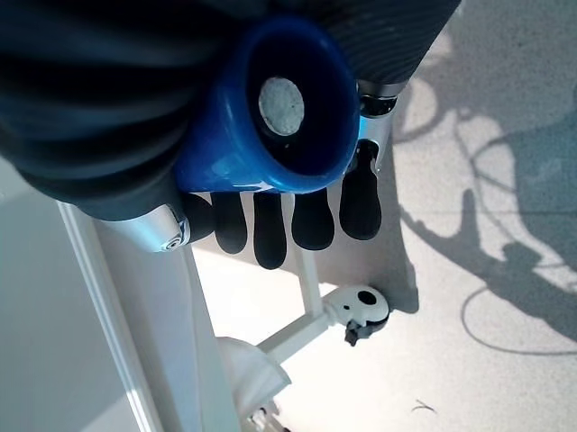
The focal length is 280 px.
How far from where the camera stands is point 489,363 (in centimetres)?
49.0

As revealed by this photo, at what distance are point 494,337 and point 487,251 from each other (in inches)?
6.04

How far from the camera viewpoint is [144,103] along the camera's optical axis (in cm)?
5.0

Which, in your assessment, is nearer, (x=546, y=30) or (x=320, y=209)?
(x=320, y=209)

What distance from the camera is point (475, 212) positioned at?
443 millimetres

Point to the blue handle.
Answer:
[270, 108]

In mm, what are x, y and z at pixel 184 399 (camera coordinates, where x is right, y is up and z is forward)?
(-70, -131, 219)

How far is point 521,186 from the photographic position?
15.65 inches

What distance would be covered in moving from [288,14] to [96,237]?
171 mm

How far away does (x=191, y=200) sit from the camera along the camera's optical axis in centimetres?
9.5

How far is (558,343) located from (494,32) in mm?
452

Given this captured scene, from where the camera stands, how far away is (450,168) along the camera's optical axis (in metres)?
0.447

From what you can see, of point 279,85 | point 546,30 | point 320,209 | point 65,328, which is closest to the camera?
point 279,85

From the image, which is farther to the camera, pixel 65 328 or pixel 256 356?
pixel 256 356

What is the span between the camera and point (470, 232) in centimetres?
45.6

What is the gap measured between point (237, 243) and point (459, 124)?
44.7 cm

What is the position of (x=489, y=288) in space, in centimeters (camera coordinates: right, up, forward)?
(34.7, -9.5, 46.0)

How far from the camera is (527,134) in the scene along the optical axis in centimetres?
37.7
